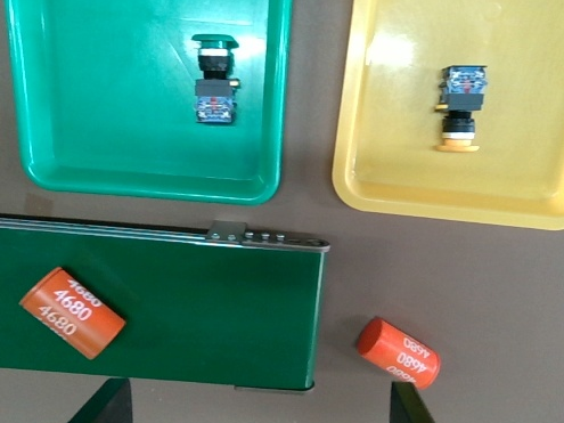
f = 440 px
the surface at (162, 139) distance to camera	0.45 m
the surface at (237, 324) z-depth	0.43 m
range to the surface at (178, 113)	0.44 m
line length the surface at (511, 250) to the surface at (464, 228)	0.06 m
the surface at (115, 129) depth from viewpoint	0.45 m
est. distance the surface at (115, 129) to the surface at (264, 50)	0.17 m
